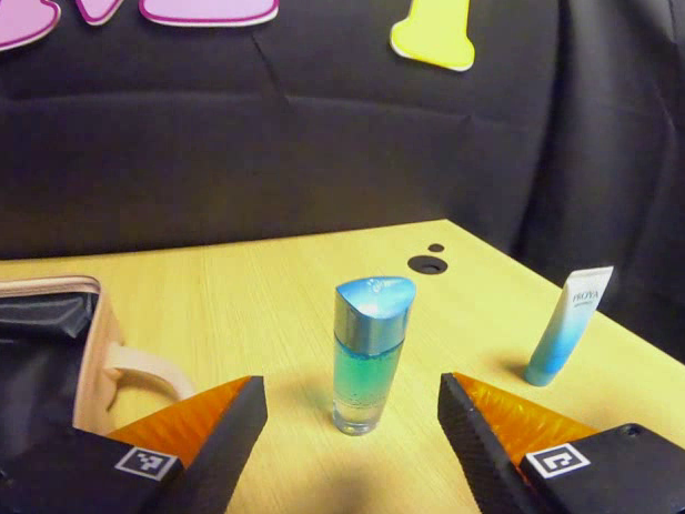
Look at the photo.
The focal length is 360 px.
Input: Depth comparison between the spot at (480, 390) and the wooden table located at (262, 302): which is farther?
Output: The wooden table located at (262, 302), by depth.
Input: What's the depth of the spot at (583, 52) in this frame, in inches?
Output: Approximately 17.1 inches.
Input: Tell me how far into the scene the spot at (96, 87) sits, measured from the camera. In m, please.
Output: I'd estimate 0.273 metres.
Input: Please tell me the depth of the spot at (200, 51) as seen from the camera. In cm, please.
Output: Roughly 29.8 centimetres from the viewpoint.
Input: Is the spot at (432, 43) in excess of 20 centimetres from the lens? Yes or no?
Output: Yes
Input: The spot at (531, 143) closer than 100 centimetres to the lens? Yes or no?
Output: Yes
